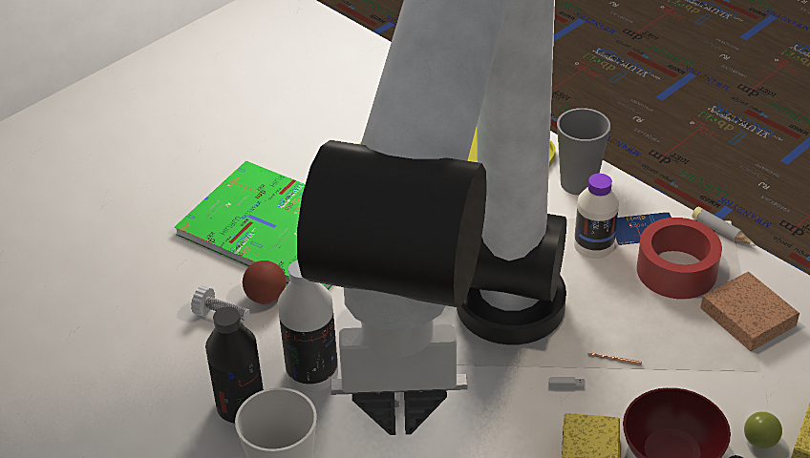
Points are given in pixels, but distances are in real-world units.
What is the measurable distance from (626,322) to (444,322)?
231mm

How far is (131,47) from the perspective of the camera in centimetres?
214.7

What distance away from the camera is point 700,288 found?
1.710m

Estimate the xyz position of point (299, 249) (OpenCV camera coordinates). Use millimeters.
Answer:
(-75, 15, 948)

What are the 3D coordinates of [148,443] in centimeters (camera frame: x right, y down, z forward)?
(-30.2, 25.2, 156.2)

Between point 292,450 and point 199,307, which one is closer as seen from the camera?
point 292,450

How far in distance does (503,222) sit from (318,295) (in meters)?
0.231

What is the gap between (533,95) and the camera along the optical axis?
4.558ft

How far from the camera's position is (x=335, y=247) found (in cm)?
93.9

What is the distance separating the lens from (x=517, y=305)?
1653 mm

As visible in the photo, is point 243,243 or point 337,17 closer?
point 243,243

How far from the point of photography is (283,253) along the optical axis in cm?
177.6

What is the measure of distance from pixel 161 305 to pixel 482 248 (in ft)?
1.433

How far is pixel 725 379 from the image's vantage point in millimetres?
1615

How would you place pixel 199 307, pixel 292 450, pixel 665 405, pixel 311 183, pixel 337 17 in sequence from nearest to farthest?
pixel 311 183 → pixel 292 450 → pixel 665 405 → pixel 199 307 → pixel 337 17

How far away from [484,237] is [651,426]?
0.296 metres

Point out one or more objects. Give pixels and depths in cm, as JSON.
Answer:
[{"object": "bolt", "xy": [209, 302], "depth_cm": 169.7}, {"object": "plug", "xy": [565, 383], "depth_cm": 160.0}]

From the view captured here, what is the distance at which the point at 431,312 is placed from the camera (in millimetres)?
993
